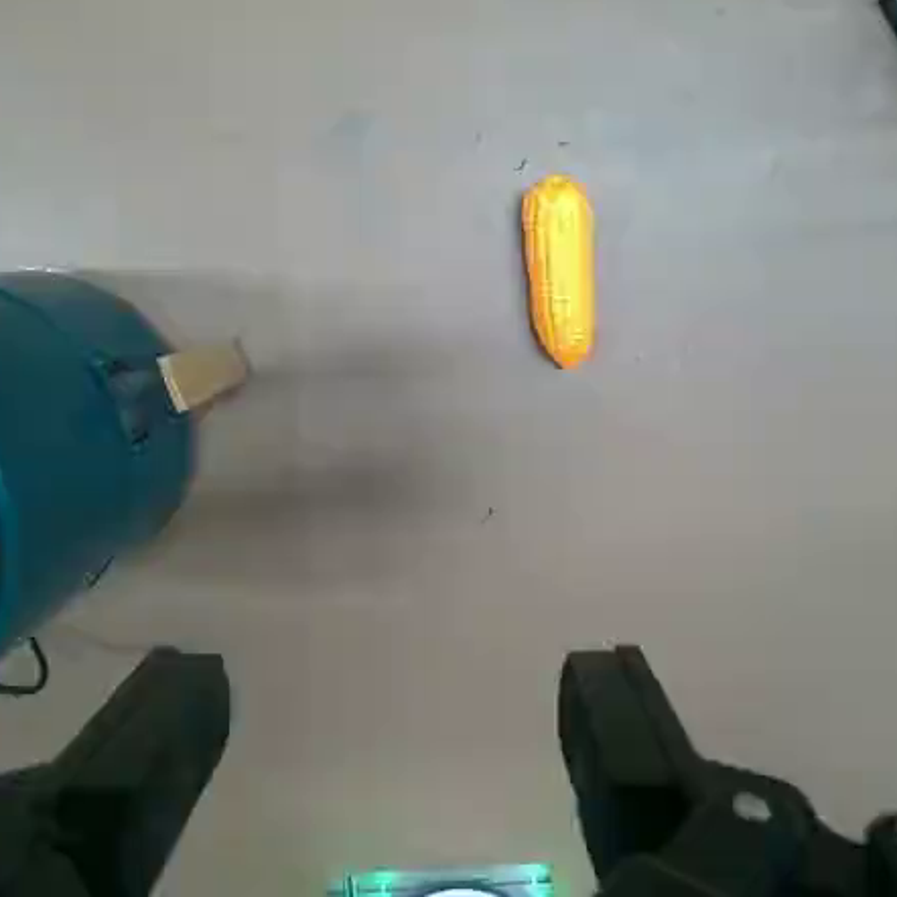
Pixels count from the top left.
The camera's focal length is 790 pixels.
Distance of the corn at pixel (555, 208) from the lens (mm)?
532 mm or so.

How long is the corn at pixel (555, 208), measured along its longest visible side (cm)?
About 13.3 cm.

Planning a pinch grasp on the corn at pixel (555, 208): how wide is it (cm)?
Probably around 4.4 cm.

